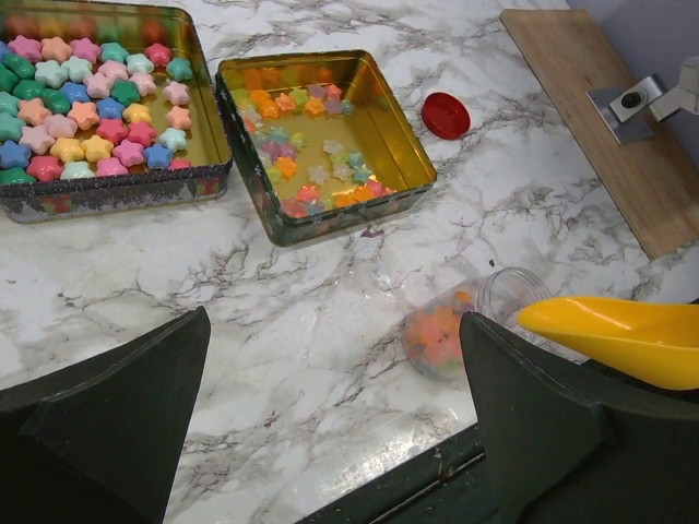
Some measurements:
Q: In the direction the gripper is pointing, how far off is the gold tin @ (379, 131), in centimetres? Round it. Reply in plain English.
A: For the fingertips to be even with the gold tin @ (379, 131), the arm must advance 34 cm.
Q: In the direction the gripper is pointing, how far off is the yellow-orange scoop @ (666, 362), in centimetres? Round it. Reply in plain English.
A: For the fingertips to be even with the yellow-orange scoop @ (666, 362), the arm must advance 3 cm.
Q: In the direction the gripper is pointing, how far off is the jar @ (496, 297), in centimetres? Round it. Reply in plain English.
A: For the fingertips to be even with the jar @ (496, 297), the arm must advance 10 cm.
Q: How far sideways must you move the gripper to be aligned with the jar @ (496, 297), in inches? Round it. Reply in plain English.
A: Compared with the fingertips, the jar @ (496, 297) sits off to the side by 4 in right.
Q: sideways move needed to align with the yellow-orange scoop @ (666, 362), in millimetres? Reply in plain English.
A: The side-to-side move that centers the gripper on the yellow-orange scoop @ (666, 362) is 180 mm right.
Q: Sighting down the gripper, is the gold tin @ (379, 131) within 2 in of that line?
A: No
